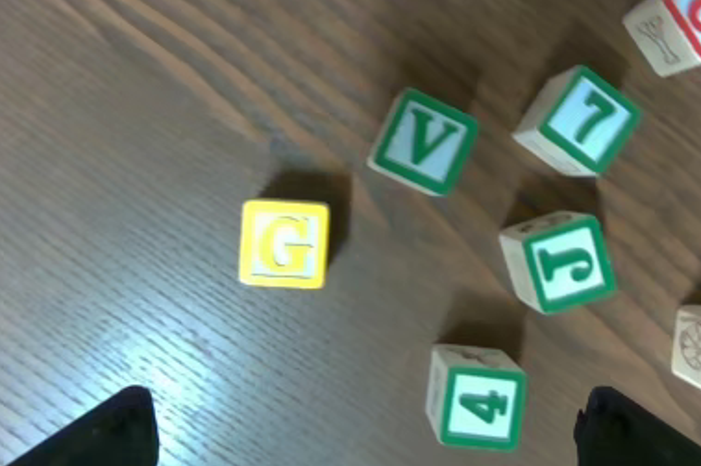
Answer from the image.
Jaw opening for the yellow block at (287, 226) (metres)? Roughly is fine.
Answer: 0.03 metres
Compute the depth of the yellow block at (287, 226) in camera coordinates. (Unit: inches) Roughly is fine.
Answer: 8 inches
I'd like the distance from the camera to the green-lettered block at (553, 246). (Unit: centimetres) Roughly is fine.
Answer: 22 centimetres
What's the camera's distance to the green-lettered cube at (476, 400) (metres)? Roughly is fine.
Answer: 0.22 metres
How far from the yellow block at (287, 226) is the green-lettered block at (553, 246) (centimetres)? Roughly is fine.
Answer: 10 centimetres
